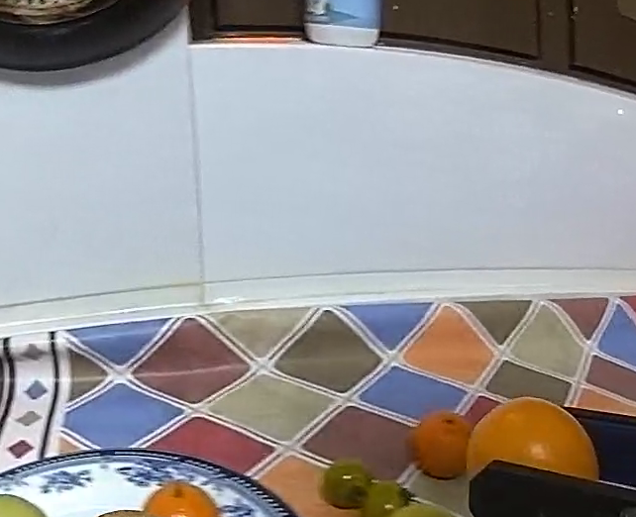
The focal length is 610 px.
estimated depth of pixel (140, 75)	41.5 centimetres.
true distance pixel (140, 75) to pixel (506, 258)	36.0 centimetres.
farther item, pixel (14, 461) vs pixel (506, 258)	Pixel (506, 258).
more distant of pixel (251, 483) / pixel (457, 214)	Pixel (457, 214).
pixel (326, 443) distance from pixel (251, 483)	8.0 centimetres.
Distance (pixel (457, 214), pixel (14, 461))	41.1 centimetres.
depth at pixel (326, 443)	38.2 centimetres.
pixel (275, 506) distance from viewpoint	29.9 centimetres.
